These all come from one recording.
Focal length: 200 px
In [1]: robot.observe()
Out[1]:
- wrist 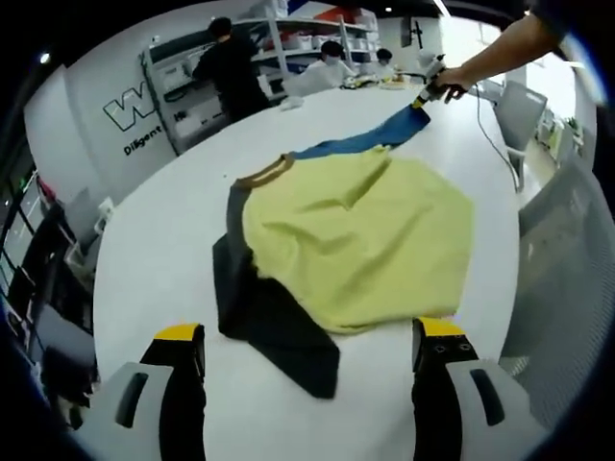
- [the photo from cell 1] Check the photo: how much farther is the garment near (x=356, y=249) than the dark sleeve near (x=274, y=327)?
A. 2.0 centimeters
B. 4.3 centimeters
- B. 4.3 centimeters
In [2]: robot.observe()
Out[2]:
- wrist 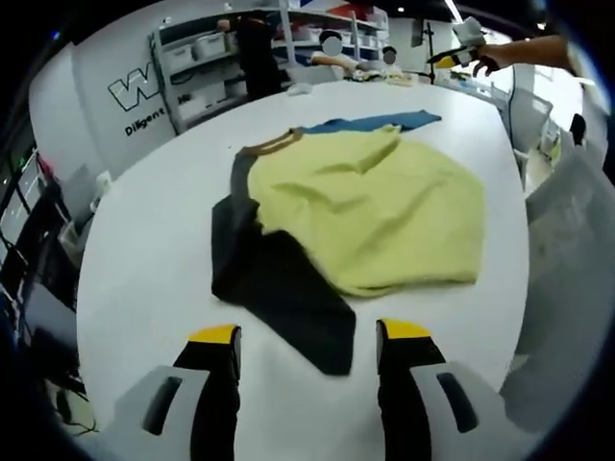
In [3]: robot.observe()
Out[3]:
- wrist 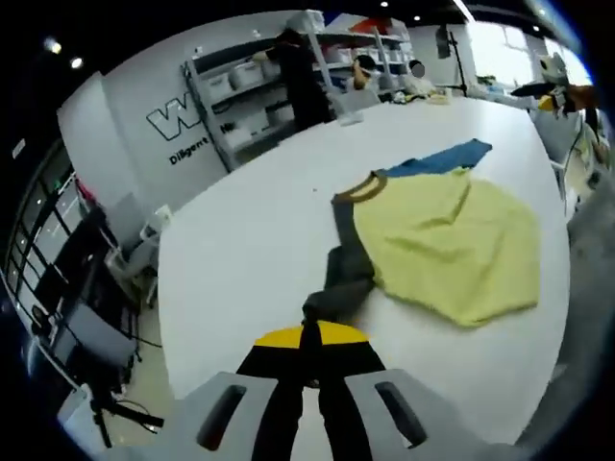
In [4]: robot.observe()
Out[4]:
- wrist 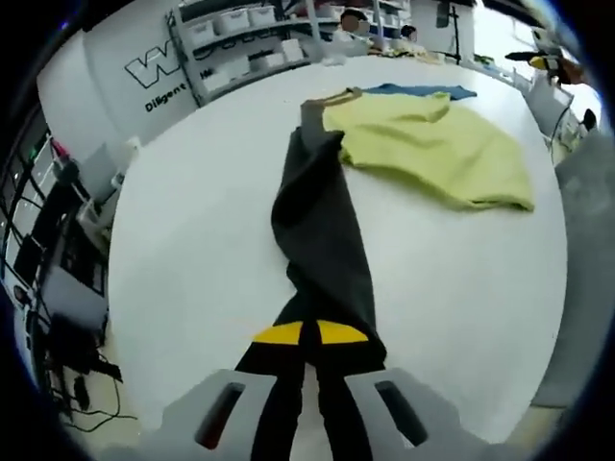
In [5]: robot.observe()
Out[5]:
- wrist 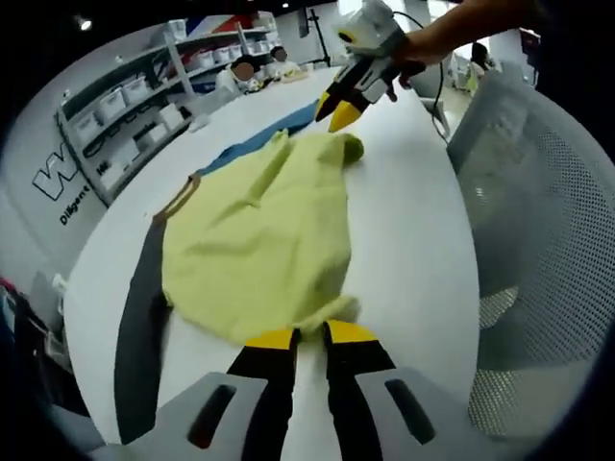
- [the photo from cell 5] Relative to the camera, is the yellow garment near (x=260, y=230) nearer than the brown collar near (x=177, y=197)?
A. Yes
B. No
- A. Yes
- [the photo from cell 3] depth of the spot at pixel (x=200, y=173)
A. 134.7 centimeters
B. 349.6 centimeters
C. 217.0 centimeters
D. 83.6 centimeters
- C. 217.0 centimeters
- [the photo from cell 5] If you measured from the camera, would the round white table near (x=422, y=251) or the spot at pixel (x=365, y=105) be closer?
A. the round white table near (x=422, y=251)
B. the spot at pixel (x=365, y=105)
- A. the round white table near (x=422, y=251)
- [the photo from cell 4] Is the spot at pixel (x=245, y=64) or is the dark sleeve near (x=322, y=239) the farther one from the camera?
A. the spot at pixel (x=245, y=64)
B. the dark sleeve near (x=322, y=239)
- A. the spot at pixel (x=245, y=64)
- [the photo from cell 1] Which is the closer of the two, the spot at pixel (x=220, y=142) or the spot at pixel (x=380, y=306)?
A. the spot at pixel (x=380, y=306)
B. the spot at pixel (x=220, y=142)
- A. the spot at pixel (x=380, y=306)
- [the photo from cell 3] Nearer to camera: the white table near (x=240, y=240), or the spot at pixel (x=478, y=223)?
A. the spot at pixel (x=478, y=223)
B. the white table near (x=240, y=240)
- A. the spot at pixel (x=478, y=223)
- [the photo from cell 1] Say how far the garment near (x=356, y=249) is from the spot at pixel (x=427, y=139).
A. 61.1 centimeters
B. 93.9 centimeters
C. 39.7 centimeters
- C. 39.7 centimeters
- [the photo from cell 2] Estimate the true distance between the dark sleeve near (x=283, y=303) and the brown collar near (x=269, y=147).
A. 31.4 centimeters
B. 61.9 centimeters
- A. 31.4 centimeters
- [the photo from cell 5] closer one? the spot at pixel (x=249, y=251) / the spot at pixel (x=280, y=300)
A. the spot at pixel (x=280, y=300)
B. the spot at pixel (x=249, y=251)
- A. the spot at pixel (x=280, y=300)
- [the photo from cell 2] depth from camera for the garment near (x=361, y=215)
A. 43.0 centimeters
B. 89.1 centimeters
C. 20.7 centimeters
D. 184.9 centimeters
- C. 20.7 centimeters
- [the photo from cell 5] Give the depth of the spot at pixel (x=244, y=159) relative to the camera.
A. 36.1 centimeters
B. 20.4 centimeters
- A. 36.1 centimeters
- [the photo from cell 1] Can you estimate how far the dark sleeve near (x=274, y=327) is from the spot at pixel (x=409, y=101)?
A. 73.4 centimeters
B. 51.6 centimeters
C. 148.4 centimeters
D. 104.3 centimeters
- D. 104.3 centimeters
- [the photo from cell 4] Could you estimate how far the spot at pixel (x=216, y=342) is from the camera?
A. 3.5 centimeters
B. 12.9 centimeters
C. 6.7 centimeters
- B. 12.9 centimeters
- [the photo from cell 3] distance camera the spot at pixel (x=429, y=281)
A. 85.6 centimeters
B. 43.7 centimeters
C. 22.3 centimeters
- C. 22.3 centimeters
